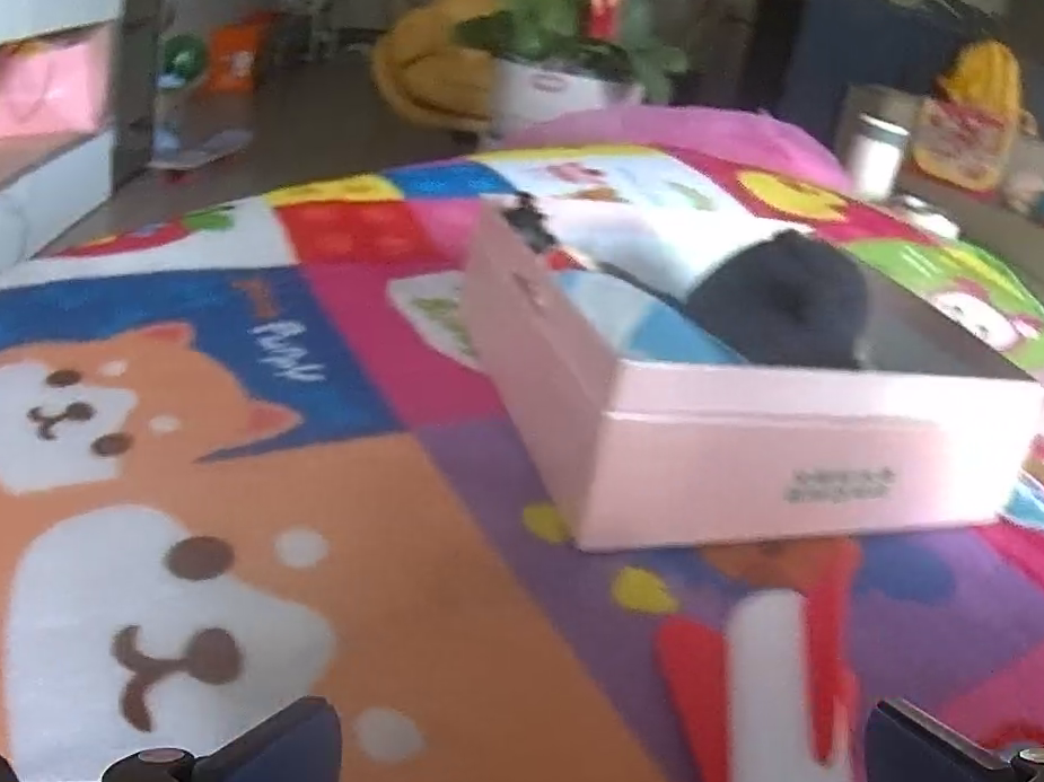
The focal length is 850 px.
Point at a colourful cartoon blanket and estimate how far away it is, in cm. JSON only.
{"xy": [185, 476], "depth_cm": 26.8}
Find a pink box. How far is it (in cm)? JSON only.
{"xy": [642, 451], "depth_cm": 25.6}
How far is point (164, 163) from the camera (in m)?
2.204
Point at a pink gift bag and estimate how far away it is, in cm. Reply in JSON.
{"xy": [46, 85], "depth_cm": 158.5}
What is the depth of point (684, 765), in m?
0.208
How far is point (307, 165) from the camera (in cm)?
245.0
